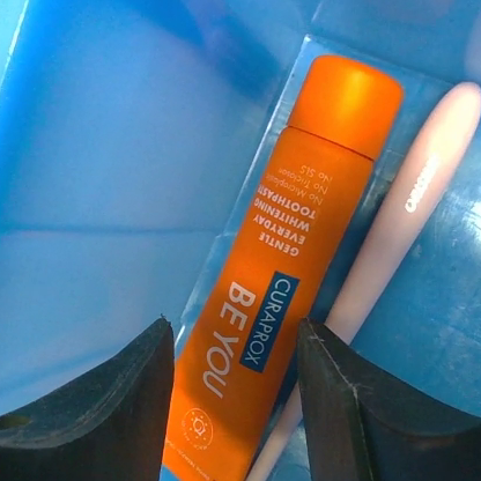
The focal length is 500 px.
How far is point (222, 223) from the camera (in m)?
0.178
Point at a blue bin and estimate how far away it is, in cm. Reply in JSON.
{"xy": [124, 88], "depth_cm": 10.0}
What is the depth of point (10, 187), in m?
0.085
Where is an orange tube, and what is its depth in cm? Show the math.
Location: (232, 362)
Endpoints: (225, 264), (313, 300)
Apparent size = √((313 − 225)² + (300 − 264)²) = 95 px
True size ≈ 2.9 cm
Distance = focal length × true size ÷ apparent size = 500 × 2.9 ÷ 95 = 15.3 cm
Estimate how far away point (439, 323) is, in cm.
15.8
